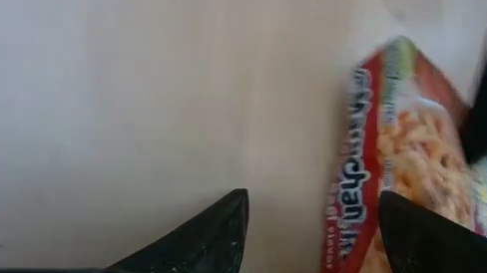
**Question:** For alignment with the red-silver Maruchan packet at [401, 152], how should the TCP move across and up or down in its own frame, in millimetres?
**Answer:** Right by 32 millimeters and up by 15 millimeters

